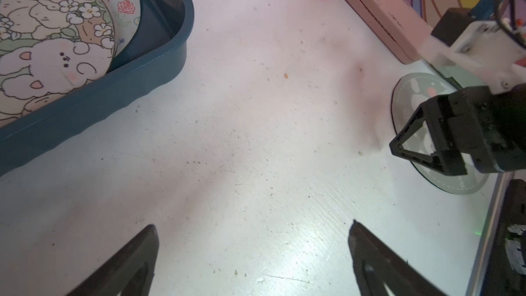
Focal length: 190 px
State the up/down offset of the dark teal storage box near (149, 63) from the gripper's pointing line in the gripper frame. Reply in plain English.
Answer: To bring the jaws onto the dark teal storage box vertically in the wrist view, the gripper should travel 60 millimetres up.
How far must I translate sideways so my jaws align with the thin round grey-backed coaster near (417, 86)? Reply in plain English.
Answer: Seen from the wrist camera, the thin round grey-backed coaster near (417, 86) is offset from the fingertips by 264 millimetres right.
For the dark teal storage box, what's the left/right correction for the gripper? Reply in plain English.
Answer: The TCP must translate sideways to align with the dark teal storage box, by 79 millimetres left.
